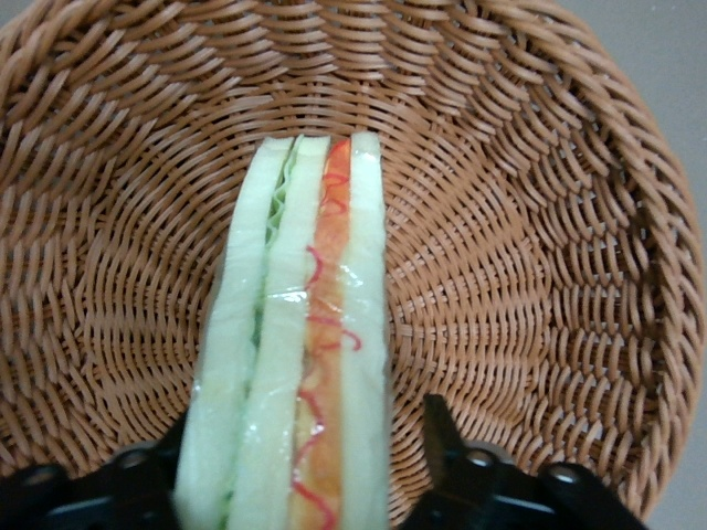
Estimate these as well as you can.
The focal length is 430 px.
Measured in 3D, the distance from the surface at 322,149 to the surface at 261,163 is 2.2 cm.
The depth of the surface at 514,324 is 19.5 cm.
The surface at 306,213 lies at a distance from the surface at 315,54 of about 7.8 cm.
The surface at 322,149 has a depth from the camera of 15.3 cm.
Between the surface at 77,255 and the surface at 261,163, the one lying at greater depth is the surface at 77,255.
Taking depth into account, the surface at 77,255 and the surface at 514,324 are 19.8 cm apart.
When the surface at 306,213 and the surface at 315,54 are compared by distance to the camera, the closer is the surface at 306,213.
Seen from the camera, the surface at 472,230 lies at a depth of 18.9 cm.
